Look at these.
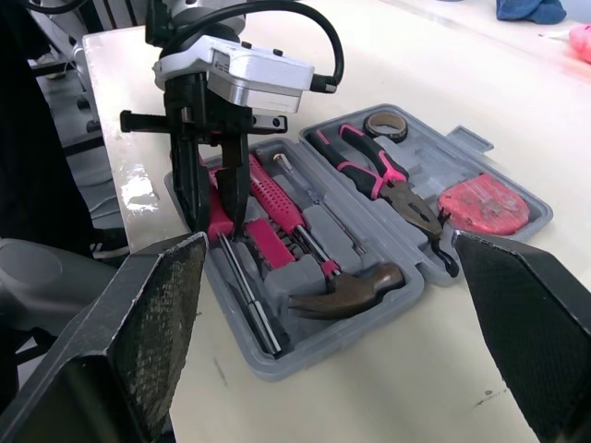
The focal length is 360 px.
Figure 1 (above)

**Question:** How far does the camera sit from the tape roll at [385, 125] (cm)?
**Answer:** 35.7cm.

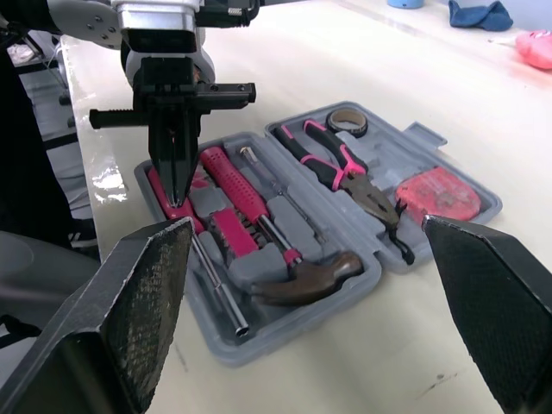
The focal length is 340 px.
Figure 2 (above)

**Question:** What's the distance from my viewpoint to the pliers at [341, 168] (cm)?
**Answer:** 30.1cm.

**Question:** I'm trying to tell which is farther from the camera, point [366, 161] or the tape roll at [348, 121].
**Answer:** The tape roll at [348, 121].

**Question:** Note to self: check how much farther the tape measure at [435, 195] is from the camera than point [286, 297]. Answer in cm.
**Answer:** 5.7cm.

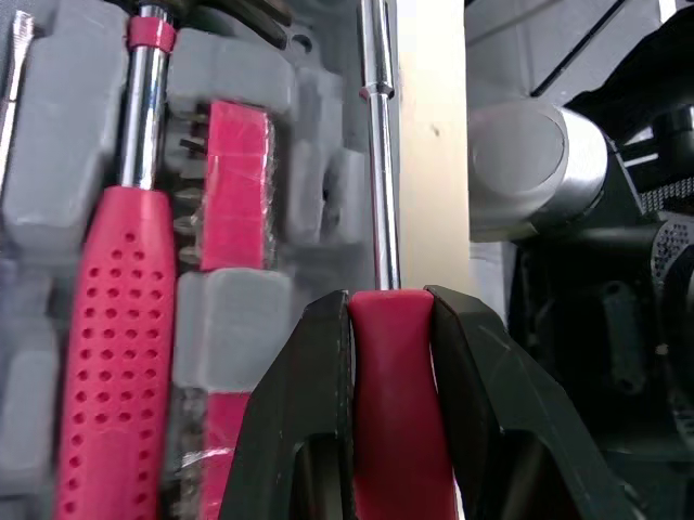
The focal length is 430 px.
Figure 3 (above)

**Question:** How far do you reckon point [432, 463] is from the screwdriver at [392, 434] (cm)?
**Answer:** 0.9cm.

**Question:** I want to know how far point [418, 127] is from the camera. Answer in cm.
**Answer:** 15.2cm.

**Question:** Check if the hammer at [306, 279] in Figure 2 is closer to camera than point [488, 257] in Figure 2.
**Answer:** Nope.

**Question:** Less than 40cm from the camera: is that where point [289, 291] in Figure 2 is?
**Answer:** Yep.

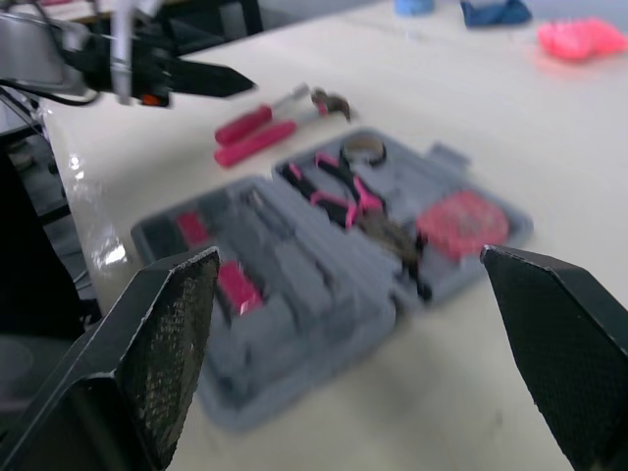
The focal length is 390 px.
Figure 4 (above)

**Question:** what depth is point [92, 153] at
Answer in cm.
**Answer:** 45.6cm.

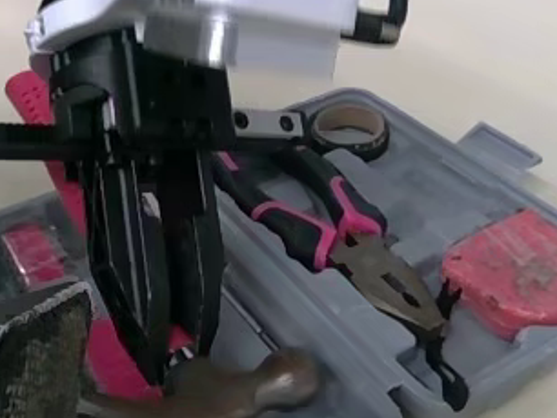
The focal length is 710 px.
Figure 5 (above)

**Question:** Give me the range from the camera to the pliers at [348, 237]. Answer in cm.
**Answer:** 30.4cm.

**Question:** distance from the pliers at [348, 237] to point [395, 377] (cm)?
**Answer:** 7.7cm.

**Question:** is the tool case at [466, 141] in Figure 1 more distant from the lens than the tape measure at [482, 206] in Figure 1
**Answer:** Yep.

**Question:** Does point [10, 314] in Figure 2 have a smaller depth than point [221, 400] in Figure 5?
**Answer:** Nope.

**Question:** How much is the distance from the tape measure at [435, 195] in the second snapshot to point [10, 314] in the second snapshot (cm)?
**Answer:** 40.4cm.

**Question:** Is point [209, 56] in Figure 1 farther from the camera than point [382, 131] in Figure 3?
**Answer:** Yep.

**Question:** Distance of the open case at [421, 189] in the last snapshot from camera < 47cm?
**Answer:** Yep.

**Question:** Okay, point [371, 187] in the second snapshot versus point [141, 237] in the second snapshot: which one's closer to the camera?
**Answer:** Point [141, 237] in the second snapshot.

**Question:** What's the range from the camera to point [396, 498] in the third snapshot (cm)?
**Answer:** 7.6cm.

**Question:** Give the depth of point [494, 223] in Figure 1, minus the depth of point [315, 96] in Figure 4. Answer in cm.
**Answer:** -20.8cm.

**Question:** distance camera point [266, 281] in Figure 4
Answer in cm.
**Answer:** 26.1cm.

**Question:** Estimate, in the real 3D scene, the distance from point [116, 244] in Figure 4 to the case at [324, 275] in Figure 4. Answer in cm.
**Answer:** 18.8cm.

